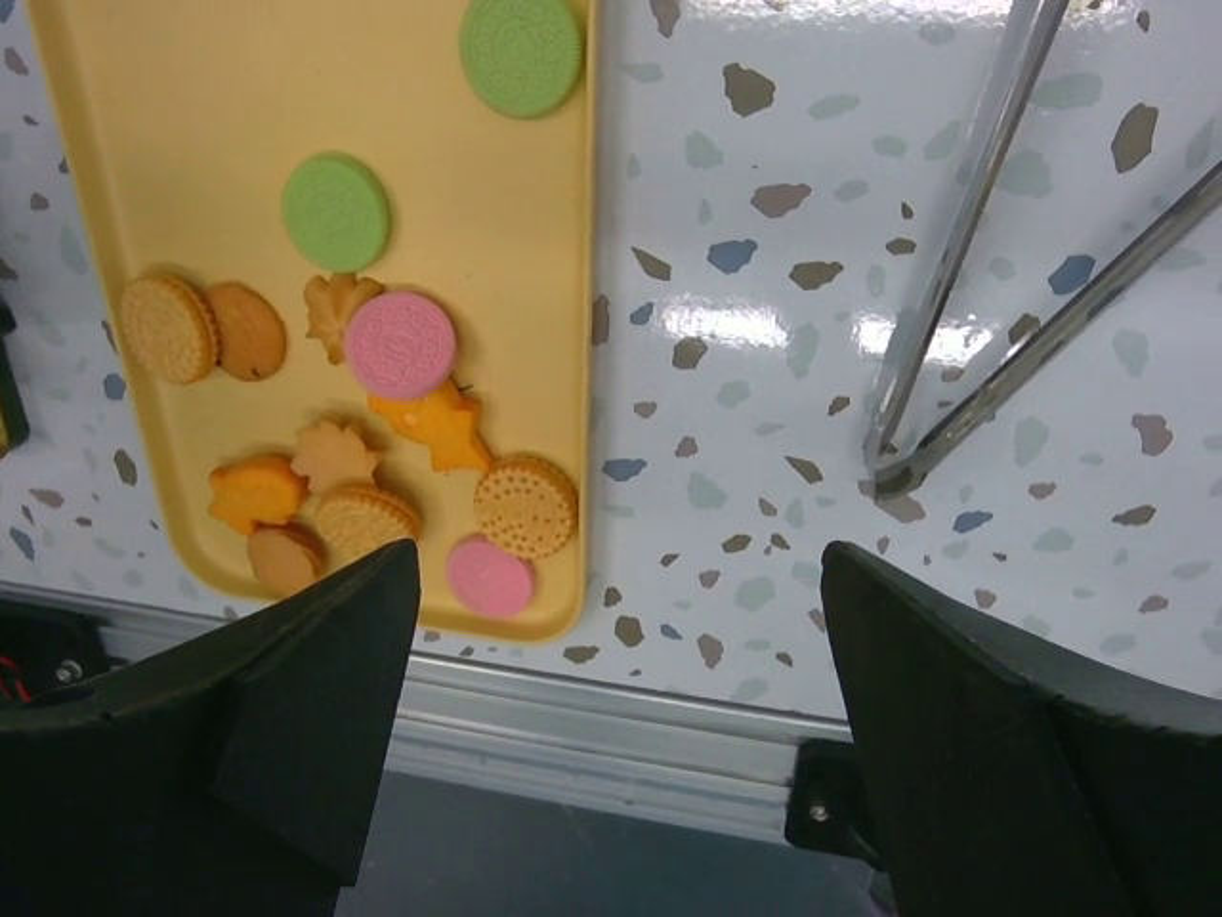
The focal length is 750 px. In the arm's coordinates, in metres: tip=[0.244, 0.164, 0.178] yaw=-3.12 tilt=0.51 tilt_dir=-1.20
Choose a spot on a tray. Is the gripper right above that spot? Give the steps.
Tray: at (193, 104)
Going straight down, the gripper lands at: (703, 352)
Offset right in the image ≈ -0.205 m
Offset up in the image ≈ 0.093 m
Image right, in the arm's axes = (cos(yaw), sin(yaw)) = (cos(-3.12), sin(-3.12)) = (-1.000, -0.022)
Image up, in the arm's axes = (-sin(yaw), cos(yaw)) = (0.022, -1.000)
Move = offset right × image right + offset up × image up = -0.205 × (-1.000, -0.022) + 0.093 × (0.022, -1.000) = (0.207, -0.088) m
Goal = tip + move = (0.244, 0.164) + (0.207, -0.088) = (0.451, 0.076) m
Length of the move = √(0.207² + (-0.088)²) = 0.225 m
Lined up (within 0.02 m)? 0.225 ≥ 0.02, so no
